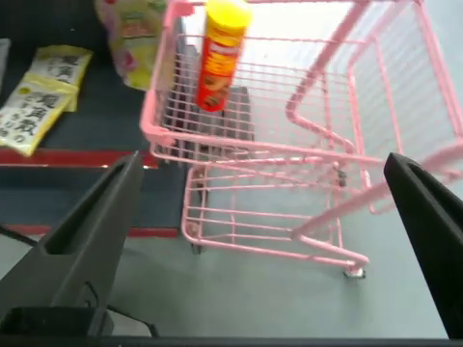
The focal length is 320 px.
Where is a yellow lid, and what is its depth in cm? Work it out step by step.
Pixel: (237, 15)
Opposite edges: (208, 15), (251, 15)
Size in pixels = 251 - 208 = 43 px
Real size: about 6.3 cm
Depth = focal length * real size / size in pixels = 320 * 6.3 / 43 = 46.9 cm
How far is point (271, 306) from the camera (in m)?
1.107
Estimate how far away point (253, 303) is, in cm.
110.6
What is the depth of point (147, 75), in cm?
74.0
